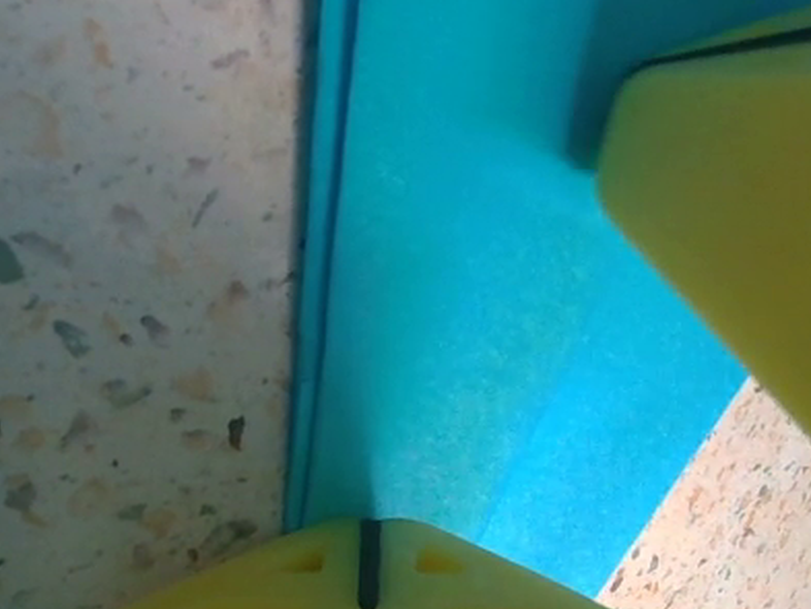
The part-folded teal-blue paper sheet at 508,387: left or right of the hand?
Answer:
Right.
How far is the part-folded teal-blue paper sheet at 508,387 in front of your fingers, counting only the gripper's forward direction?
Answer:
0.014 meters.
